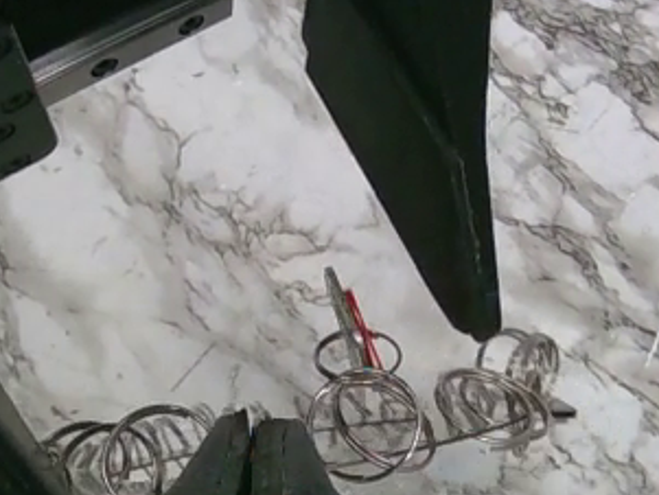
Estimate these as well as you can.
- deeper object, point (97,66) vs point (178,233): point (178,233)
- depth of point (360,156) (mm): 182
- dist point (174,246) to point (294,244) (mm): 61
- distance camera to point (27,485) (mm): 133
- point (640,255) distance from viewpoint (mm): 404
